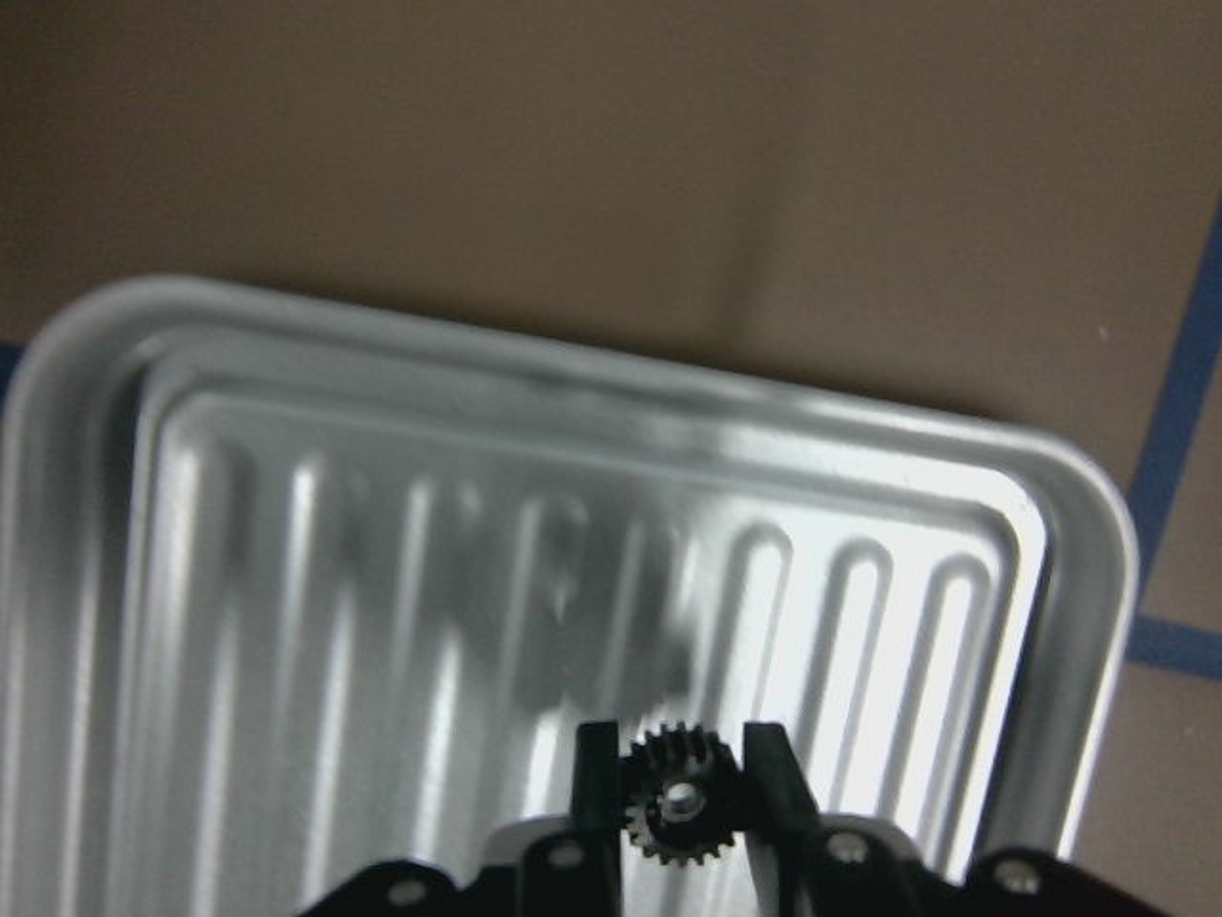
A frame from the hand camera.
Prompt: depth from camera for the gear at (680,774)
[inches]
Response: roughly 5 in

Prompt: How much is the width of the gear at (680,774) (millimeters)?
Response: roughly 17 mm

